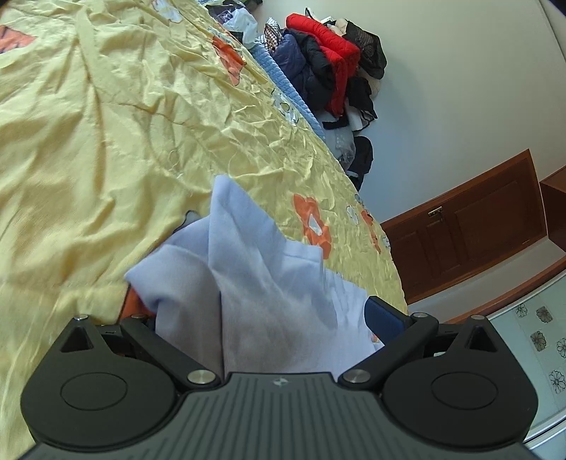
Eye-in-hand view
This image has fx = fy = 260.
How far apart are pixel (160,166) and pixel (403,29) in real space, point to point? Looks like 233.7 centimetres.
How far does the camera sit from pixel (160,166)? Roughly 15.7 centimetres from the viewpoint.
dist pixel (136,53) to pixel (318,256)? Best guess: 26.7 centimetres.
